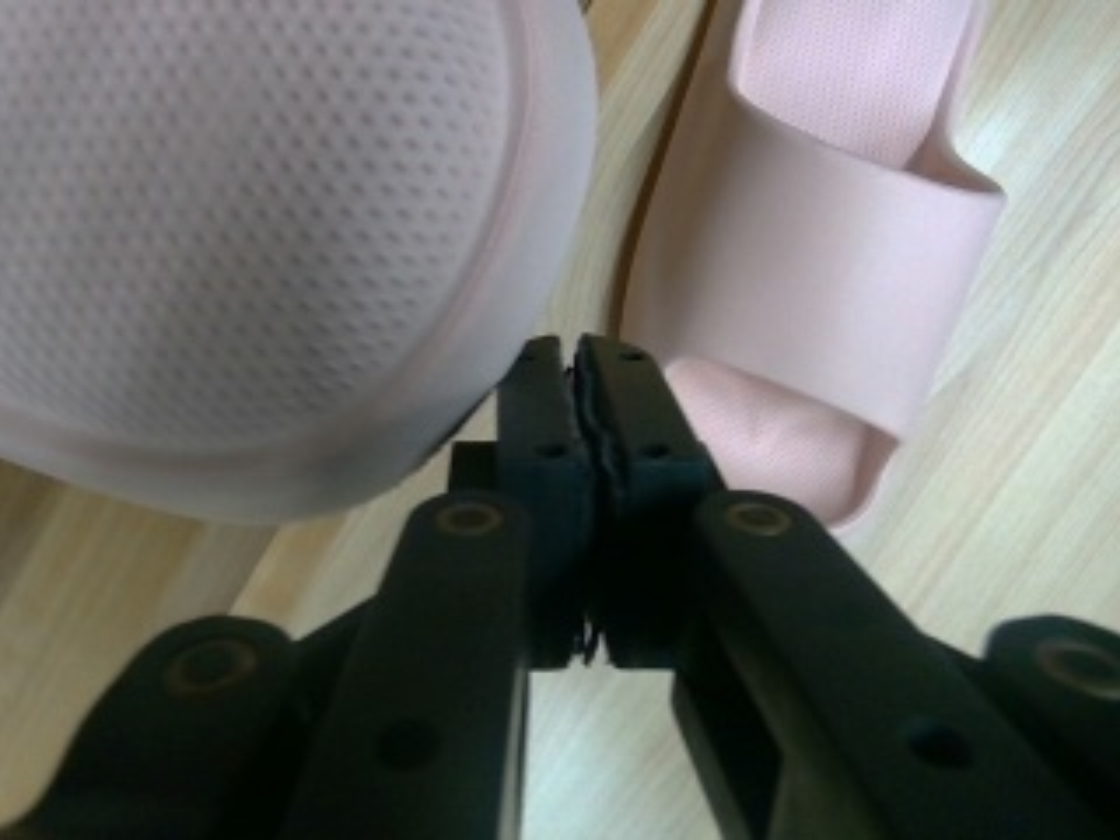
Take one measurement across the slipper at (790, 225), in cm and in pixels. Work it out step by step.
Real span ≈ 10.5 cm
Endpoints: (660, 182), (969, 285)
Apparent span = √((969 - 660)² + (285 - 182)²) = 326 px
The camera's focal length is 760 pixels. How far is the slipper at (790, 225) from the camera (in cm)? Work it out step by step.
Distance from the camera = focal length · real span / apparent span = 760 · 10.5 / 326 = 24.5 cm
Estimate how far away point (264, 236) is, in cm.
10.9
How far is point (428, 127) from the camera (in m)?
0.106
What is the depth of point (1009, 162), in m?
0.293
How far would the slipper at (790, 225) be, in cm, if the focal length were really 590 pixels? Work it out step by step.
Distance from the camera = focal length · real span / apparent span = 590 · 10.5 / 326 = 19.0 cm
